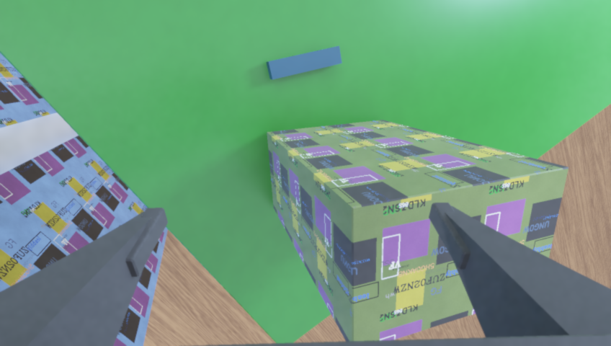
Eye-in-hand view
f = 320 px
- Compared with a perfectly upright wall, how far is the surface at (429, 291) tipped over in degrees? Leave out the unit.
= 90
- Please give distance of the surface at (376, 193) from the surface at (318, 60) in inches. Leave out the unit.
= 8.9
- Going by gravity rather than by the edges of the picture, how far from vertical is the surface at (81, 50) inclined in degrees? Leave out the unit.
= 90
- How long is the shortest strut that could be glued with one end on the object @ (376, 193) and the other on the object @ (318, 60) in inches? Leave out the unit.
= 2.4
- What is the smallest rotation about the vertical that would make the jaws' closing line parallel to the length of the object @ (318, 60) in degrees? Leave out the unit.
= 12
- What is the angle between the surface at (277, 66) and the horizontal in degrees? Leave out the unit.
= 0
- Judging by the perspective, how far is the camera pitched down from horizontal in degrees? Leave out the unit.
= 66
